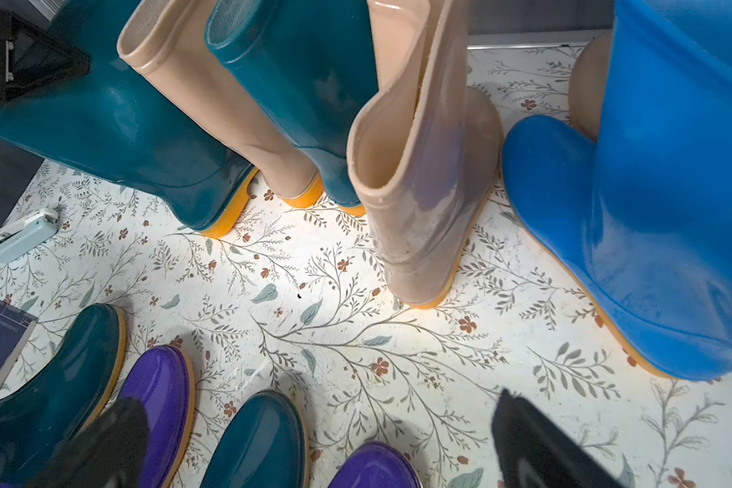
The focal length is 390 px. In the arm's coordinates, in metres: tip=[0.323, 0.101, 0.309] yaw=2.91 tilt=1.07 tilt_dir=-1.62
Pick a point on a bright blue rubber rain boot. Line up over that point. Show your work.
Bright blue rubber rain boot: at (731, 156)
Spot straight below the gripper: (437, 458)
Offset right in the picture ~ 0.140 m
Offset up in the picture ~ 0.083 m
Picture right, in the arm's axes = (cos(yaw), sin(yaw)) = (cos(2.91), sin(2.91)) = (-0.973, 0.230)
Picture up, in the arm's axes = (-sin(yaw), cos(yaw)) = (-0.230, -0.973)
Move = offset right * picture right + offset up * picture up = 0.140 * (-0.973, 0.230) + 0.083 * (-0.230, -0.973) = (-0.155, -0.049) m
New position = tip + move = (0.323, 0.101) + (-0.155, -0.049) = (0.168, 0.052) m
Length of the move = sqrt((-0.155)**2 + (-0.049)**2) = 0.163 m
Lined up already (within 0.02 m)? 0.163 >= 0.02, so no
